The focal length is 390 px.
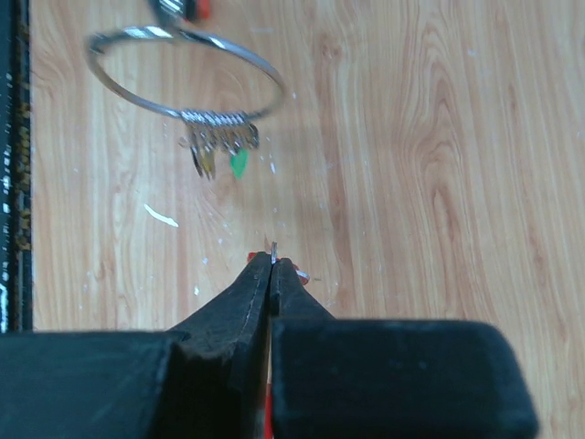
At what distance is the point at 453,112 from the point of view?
36.4 centimetres

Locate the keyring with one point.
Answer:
[183,71]

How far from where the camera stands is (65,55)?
35.3cm

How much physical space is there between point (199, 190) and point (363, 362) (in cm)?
32.6

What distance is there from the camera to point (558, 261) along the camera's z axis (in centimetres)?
35.2

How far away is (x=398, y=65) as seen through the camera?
0.367m

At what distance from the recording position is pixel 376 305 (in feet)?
1.114

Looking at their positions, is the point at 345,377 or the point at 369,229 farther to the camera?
the point at 369,229

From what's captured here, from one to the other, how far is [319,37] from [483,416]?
0.385m

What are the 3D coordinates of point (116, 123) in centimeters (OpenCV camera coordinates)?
(-15.8, -8.6, 34.8)

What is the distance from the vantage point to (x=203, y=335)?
0.255 ft

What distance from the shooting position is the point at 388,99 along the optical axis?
363 mm

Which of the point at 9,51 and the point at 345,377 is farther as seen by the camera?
the point at 9,51

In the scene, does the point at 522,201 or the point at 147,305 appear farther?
the point at 522,201

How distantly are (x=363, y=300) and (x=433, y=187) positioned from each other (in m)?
0.120

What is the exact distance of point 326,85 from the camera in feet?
1.186

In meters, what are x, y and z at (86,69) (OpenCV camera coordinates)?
(-0.188, -0.137, 0.353)

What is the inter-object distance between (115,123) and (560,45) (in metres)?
0.428
